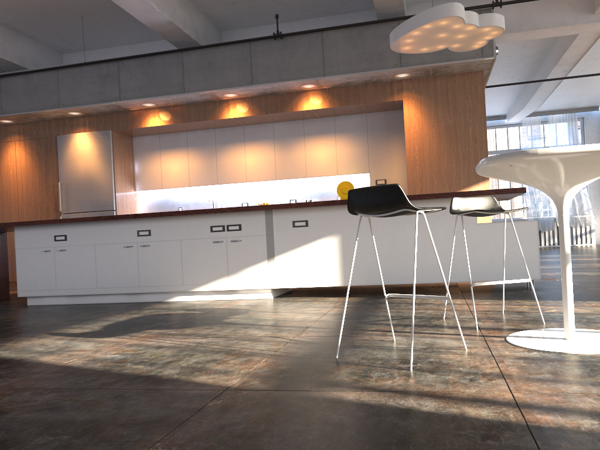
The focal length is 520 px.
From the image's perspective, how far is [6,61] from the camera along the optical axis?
7697 mm

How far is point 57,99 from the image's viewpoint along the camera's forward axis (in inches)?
302

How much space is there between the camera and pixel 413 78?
708 centimetres

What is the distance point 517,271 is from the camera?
483cm

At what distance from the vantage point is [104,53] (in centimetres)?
869

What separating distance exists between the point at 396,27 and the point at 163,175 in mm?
4678

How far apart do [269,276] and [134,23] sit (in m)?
4.92

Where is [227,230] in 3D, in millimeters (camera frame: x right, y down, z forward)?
(-987, -60, 5419)

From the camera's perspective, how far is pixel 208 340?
3223mm

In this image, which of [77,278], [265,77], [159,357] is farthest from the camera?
[265,77]

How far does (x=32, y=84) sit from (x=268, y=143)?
11.9ft

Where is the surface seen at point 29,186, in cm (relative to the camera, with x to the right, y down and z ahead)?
(-472, -80, 836)

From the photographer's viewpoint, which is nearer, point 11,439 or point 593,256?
point 11,439

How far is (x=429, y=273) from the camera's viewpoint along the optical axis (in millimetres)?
4998

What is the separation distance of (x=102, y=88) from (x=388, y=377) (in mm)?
6935

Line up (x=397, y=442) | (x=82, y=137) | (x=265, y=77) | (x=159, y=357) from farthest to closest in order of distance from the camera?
(x=82, y=137)
(x=265, y=77)
(x=159, y=357)
(x=397, y=442)

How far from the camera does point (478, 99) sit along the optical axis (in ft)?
22.7

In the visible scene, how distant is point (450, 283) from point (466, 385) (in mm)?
4093

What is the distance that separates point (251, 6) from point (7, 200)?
502cm

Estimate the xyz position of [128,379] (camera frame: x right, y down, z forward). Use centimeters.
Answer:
(-88, 65, 236)

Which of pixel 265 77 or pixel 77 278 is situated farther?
pixel 265 77

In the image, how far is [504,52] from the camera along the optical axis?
993 cm

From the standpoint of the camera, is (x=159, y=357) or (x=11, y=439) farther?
(x=159, y=357)
